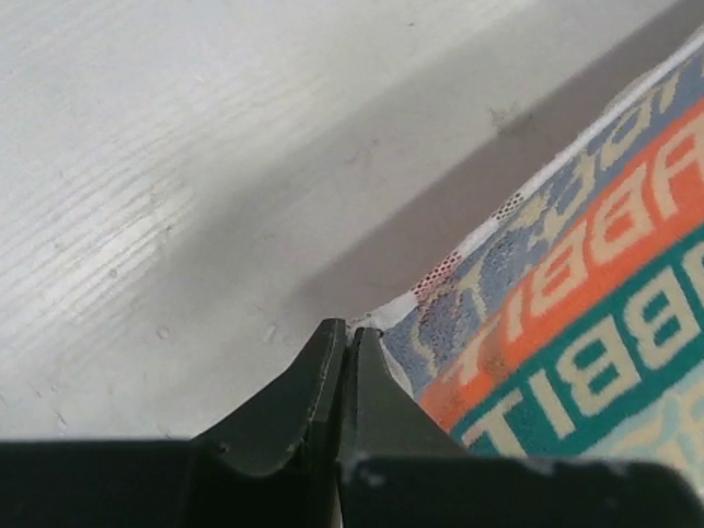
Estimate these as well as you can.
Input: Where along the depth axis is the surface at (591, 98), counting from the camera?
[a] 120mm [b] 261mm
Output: [b]
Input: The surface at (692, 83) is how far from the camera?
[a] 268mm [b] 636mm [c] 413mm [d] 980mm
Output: [a]
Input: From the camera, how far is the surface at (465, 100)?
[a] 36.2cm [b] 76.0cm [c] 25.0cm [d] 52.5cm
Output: [c]
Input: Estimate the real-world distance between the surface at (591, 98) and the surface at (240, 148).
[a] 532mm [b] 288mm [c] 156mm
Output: [c]
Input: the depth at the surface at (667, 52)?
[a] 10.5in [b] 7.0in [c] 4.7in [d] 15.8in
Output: [a]
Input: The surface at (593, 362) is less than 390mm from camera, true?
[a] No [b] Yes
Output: [b]
